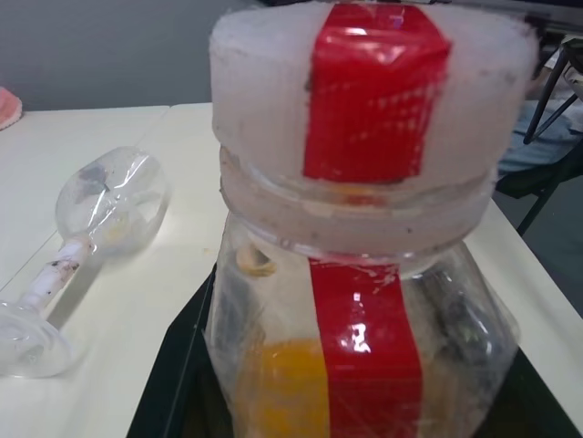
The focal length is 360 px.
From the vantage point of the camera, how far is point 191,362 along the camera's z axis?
0.200 feet

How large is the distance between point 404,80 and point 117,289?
26.1 centimetres

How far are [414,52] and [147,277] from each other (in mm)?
259

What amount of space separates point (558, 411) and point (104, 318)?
26.3 cm

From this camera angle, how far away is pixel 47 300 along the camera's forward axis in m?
0.235

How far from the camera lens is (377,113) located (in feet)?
0.280

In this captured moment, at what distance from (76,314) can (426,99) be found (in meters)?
0.270

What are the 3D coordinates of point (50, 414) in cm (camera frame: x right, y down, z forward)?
(-13.5, 11.1, 20.1)

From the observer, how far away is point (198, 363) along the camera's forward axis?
6.0 cm

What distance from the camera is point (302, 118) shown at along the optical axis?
0.089 meters

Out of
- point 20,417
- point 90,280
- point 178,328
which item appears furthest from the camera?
point 90,280

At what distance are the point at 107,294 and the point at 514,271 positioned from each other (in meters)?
0.305

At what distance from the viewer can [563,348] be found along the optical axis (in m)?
0.222

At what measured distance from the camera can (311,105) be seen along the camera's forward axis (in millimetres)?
87

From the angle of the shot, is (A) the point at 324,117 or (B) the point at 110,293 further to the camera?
(B) the point at 110,293

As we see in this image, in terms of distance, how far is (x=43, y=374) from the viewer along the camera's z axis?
0.218 m

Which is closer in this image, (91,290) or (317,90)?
(317,90)

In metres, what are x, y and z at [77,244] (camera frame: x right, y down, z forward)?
(-0.161, 0.020, 0.271)

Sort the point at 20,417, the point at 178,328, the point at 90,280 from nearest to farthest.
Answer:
the point at 178,328 < the point at 20,417 < the point at 90,280

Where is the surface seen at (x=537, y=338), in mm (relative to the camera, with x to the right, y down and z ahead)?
(157, 77, 229)

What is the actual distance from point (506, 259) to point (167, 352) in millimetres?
287

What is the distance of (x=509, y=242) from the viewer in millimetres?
294
